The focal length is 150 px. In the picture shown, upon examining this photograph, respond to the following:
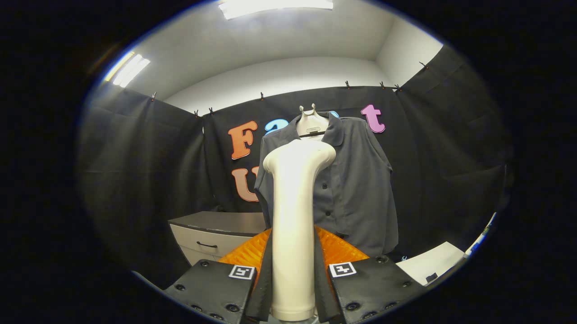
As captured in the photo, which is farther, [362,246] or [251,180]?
[251,180]

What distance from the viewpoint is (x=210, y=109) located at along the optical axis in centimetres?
127.5

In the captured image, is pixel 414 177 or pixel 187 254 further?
pixel 414 177

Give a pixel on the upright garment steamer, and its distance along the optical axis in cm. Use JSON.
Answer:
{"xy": [294, 216], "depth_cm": 10.9}

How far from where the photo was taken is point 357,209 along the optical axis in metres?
0.414

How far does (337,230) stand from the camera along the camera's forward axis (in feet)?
1.346

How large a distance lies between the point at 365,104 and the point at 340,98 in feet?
0.725

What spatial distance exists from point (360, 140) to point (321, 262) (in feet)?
1.553

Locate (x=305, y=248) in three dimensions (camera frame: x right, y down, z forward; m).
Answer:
(0.009, 0.065, 0.089)

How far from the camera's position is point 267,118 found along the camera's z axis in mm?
1183

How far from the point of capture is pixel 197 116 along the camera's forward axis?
1204mm

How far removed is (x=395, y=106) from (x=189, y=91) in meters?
3.015

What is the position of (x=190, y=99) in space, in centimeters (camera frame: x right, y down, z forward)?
(-168.4, -129.5, 174.8)

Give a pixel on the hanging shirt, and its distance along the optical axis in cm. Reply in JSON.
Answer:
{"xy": [356, 189], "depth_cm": 42.5}

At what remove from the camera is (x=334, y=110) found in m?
1.076

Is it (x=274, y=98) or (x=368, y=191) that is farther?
(x=274, y=98)

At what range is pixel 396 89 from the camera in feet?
3.346

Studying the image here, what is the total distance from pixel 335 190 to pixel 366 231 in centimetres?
19.2

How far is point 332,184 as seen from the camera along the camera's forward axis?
444mm
